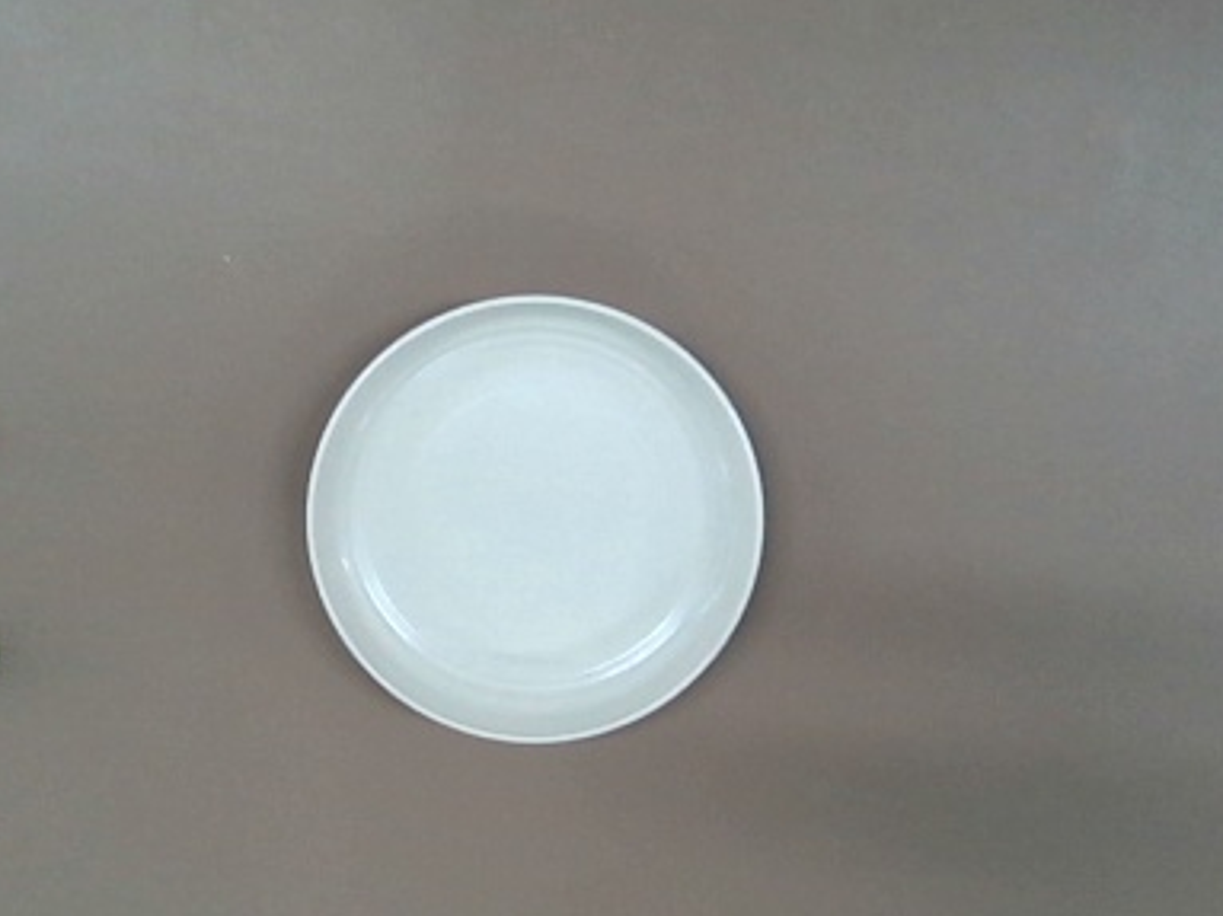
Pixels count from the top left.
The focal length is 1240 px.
Does the beige plate measure wider than 3 inches across? Answer: yes
What's the camera depth reading for the beige plate? Answer: 21.9 inches
